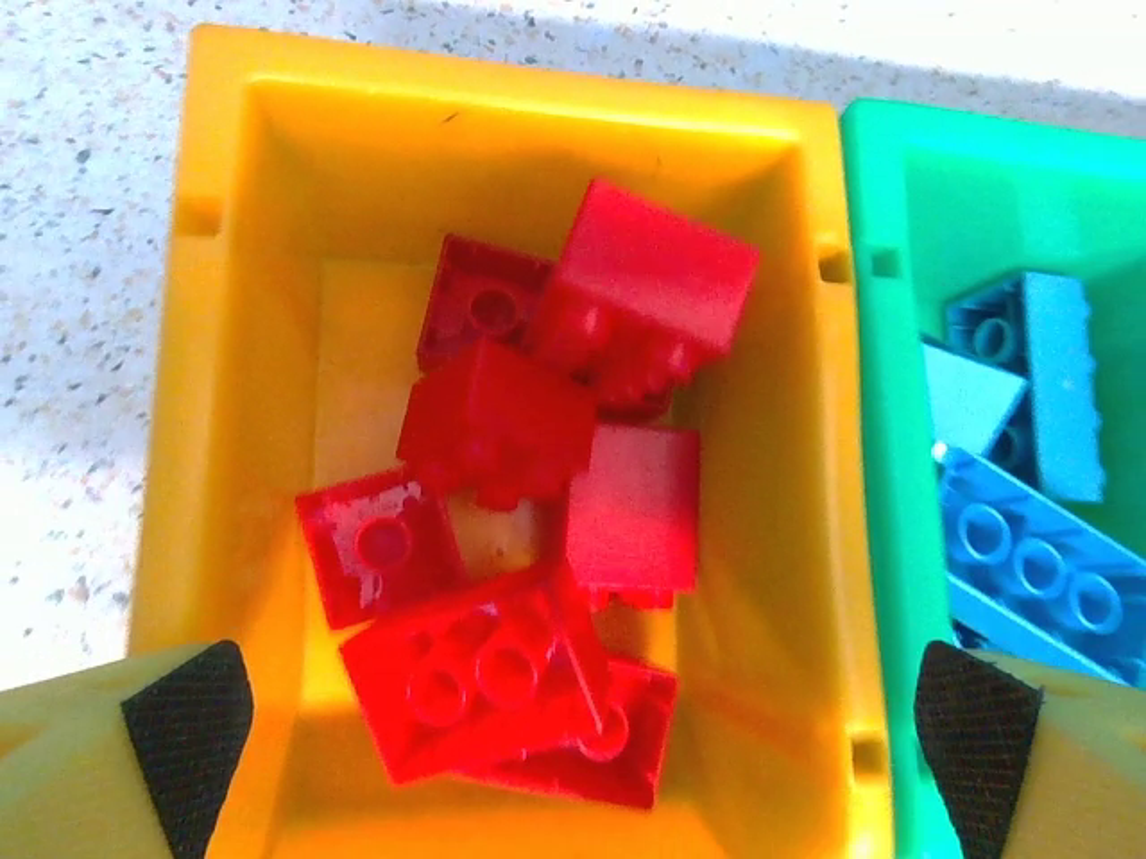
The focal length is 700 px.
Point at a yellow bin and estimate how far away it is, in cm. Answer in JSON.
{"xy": [332, 160], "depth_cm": 13.9}
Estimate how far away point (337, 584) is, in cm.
15.5
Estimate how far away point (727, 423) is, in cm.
16.3
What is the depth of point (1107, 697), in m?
0.074
